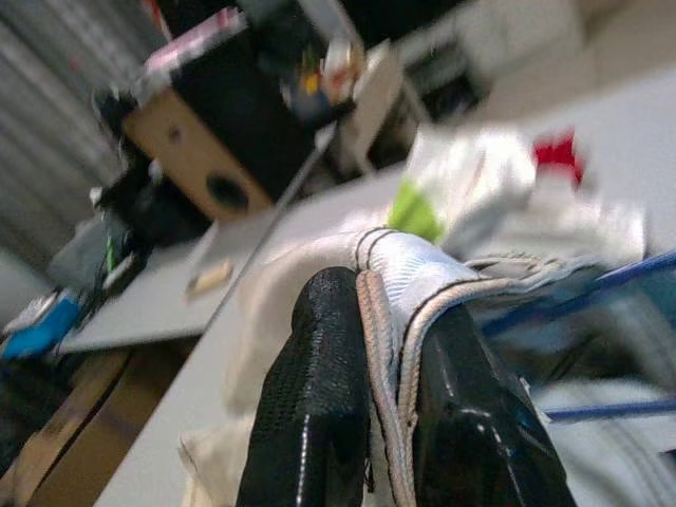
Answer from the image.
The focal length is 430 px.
How far does the surface at (429, 348) sit from the white garment located at (423, 265)? Report lengths in inches.
~0.9in
How far does the surface at (216, 237) sit from the surface at (521, 235)? Report lengths in inches.
~30.4in
How far does the surface at (205, 282) sit from the surface at (264, 169)? Report lengths in inches.
~10.7in
How far does the surface at (175, 80) sit from the surface at (322, 284)? Report lengths in inches.
~34.1in
